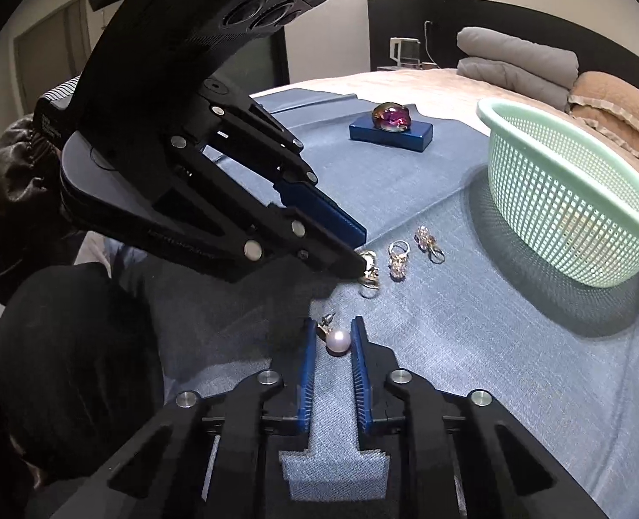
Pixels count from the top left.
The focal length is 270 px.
For my depth test, please say which of the spot at pixel x=460, y=295 and the spot at pixel x=412, y=200 is the farther object.
the spot at pixel x=412, y=200
Length of the straight line joining the cloth at pixel x=482, y=362 and the spot at pixel x=276, y=353? Give it in inches. No need to be exact. Spell it out.
four inches
Is there a pearl earring in view? (Y/N)
Y
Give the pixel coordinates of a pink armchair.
not in this picture
